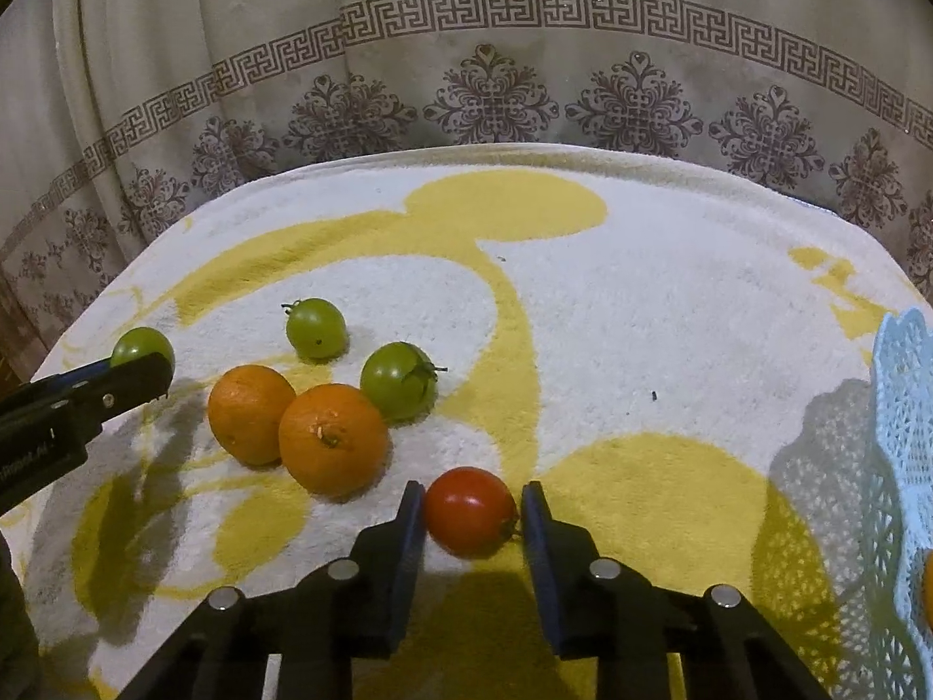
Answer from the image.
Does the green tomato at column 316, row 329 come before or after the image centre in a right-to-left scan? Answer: After.
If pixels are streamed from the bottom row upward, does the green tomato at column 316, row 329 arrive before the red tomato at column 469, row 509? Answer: No.
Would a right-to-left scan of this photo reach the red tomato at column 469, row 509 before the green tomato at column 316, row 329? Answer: Yes.
